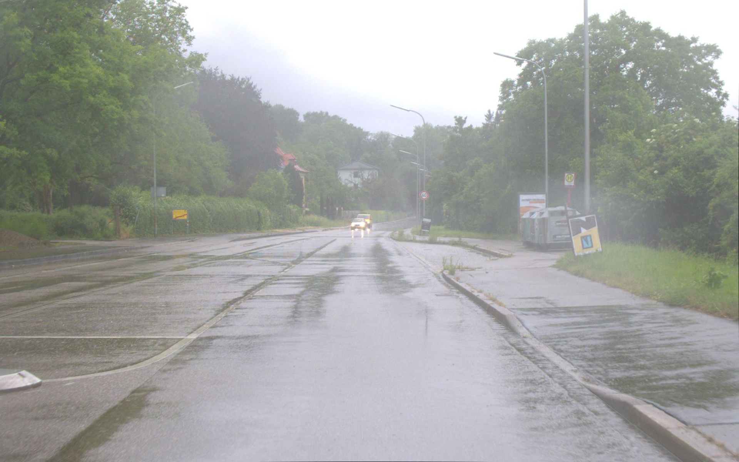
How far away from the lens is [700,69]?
69.1 metres

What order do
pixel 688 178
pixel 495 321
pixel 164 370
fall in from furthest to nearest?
pixel 688 178 > pixel 495 321 > pixel 164 370

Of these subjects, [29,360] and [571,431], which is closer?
[571,431]

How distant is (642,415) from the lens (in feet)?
30.6

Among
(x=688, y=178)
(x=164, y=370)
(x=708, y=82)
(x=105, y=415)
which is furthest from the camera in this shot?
(x=708, y=82)

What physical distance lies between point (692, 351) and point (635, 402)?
11.7 ft

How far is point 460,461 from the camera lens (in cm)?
803

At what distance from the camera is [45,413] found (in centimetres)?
1066

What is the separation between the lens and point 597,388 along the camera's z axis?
11.0 m

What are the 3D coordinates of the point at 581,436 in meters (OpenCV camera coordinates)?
(1.44, 1.40, 8.86)

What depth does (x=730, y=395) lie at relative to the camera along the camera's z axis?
9.99 m

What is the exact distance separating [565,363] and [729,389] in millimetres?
2962

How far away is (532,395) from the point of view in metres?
10.6

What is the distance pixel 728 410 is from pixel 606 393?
1780mm

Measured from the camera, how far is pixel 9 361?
10875 millimetres

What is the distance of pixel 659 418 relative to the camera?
29.1 ft

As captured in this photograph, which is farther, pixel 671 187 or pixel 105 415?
pixel 671 187

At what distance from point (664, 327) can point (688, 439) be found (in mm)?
7340

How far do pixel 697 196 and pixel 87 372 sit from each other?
1450 inches

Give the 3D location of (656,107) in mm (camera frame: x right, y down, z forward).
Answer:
(13588, -5515, 61866)

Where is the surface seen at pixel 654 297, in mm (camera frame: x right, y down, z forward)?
(4206, 1026, 19269)

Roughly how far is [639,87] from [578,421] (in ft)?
216

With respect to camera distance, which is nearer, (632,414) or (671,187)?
(632,414)
